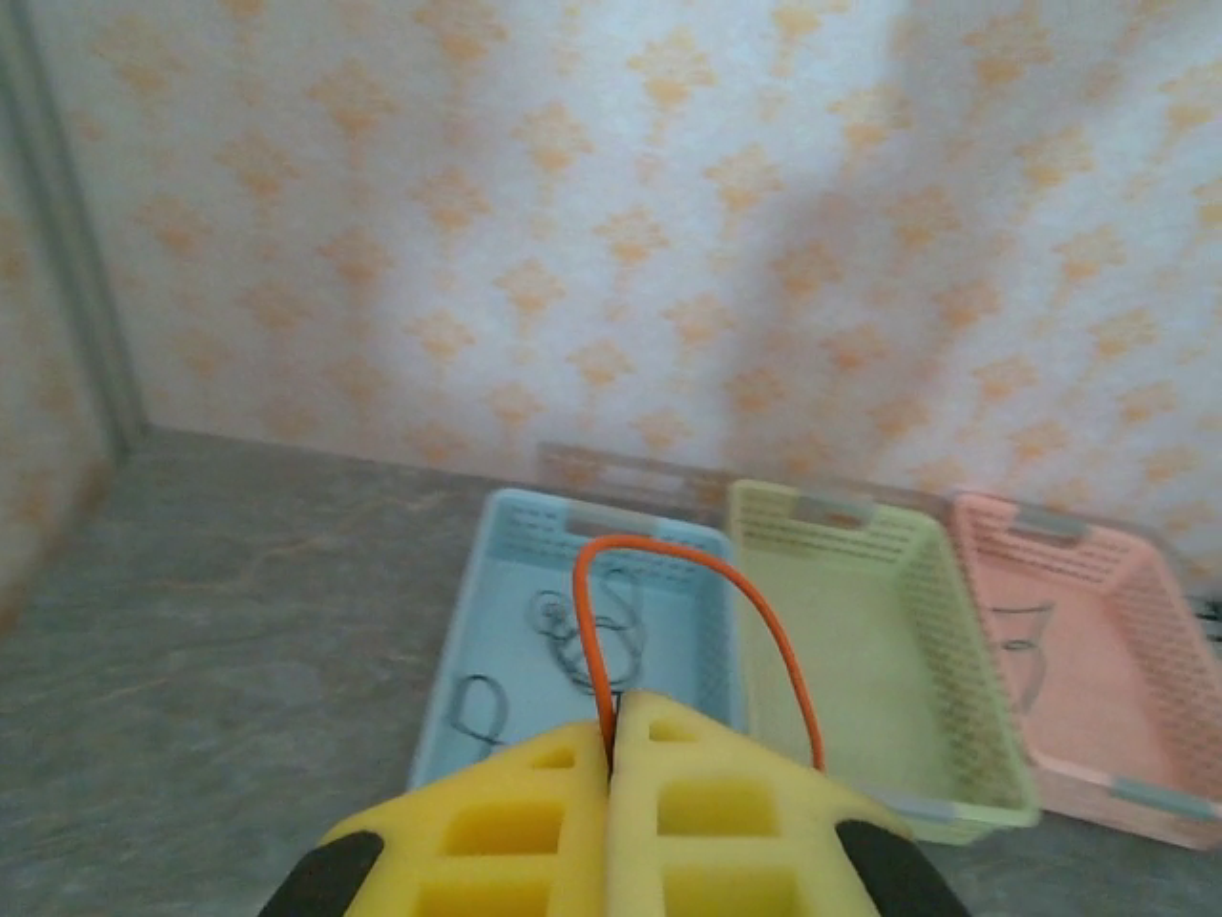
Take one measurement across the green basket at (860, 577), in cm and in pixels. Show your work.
Physical span ≈ 30.0 cm
Opposite edges: (822, 494), (947, 841)
Span in pixels = sqrt((947 - 822)^2 + (841 - 494)^2) = 369 px
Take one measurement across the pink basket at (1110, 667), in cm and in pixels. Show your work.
Physical span ≈ 29.8 cm
Opposite edges: (1057, 515), (1167, 841)
Span in pixels = sqrt((1167 - 1057)^2 + (841 - 515)^2) = 344 px
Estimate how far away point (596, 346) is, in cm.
65.7
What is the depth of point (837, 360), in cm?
66.1
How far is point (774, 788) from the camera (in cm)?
7.0
